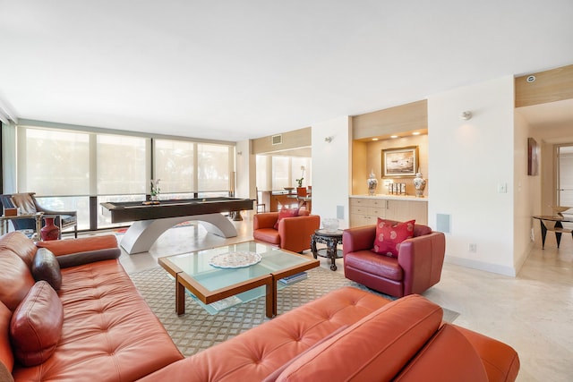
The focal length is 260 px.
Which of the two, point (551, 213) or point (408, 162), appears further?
point (551, 213)

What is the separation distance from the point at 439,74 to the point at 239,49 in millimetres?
2479

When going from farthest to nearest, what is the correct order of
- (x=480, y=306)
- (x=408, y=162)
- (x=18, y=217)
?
(x=408, y=162) → (x=18, y=217) → (x=480, y=306)

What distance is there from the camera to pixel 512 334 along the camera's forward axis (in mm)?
2104

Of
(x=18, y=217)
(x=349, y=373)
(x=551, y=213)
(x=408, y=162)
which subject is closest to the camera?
(x=349, y=373)

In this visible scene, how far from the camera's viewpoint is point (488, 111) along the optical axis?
11.4 ft

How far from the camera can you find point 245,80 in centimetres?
352

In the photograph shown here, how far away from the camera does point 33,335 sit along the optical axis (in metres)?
1.12

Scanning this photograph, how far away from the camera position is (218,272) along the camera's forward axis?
7.91ft

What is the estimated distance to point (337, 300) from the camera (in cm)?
178

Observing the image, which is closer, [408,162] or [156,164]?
[408,162]

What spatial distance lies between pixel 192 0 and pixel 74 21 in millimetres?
1109

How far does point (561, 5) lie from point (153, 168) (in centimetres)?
771

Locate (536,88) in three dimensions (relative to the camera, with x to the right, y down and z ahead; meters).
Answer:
(3.09, -1.27, 3.24)

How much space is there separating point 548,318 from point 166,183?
7.70 meters

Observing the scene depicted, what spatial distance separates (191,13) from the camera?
2.12m

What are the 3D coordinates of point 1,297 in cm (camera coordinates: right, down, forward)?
(-144, 54, 133)

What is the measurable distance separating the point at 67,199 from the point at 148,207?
3534 mm

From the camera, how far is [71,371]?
1.09m

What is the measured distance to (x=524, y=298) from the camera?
8.95 feet

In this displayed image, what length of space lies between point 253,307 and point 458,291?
2.26 metres

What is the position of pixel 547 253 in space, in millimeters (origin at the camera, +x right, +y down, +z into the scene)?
(4266, 1024, 4285)

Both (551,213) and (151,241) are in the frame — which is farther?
(551,213)
